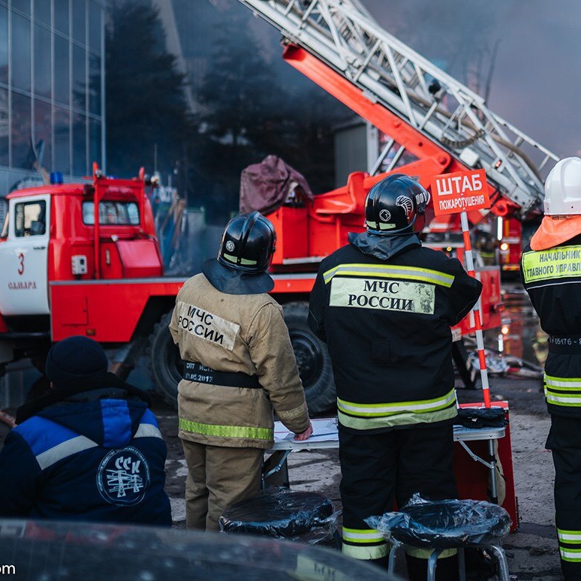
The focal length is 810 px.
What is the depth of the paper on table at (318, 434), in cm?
405.1
